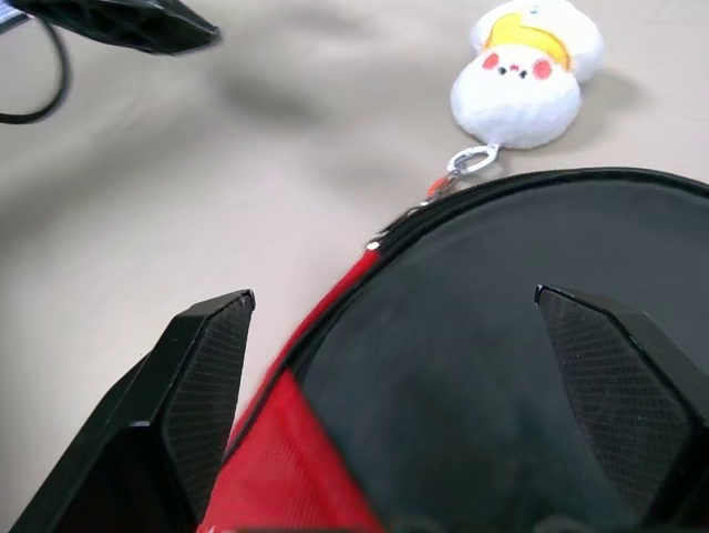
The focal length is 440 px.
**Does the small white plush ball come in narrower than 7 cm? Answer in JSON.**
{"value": true}

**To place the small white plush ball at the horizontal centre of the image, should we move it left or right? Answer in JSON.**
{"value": "left"}

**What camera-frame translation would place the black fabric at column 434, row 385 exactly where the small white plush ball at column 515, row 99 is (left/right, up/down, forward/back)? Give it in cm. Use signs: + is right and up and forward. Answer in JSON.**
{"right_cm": 4.6, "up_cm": 11.8, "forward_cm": 4.5}

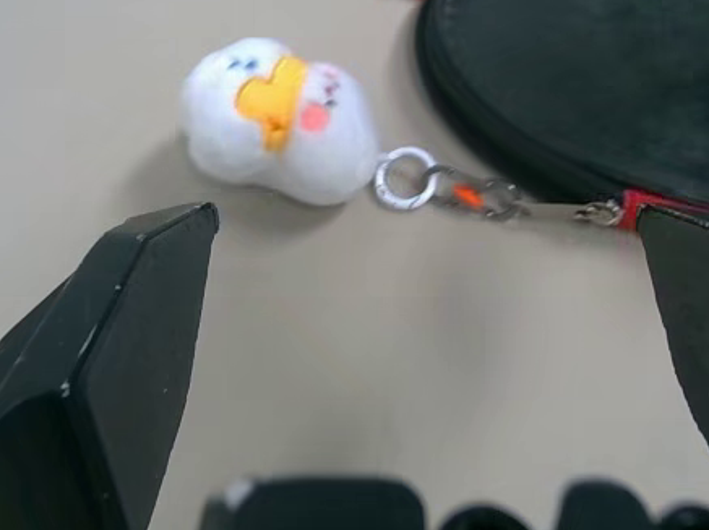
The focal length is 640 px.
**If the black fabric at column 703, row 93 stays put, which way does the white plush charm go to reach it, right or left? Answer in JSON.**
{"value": "right"}

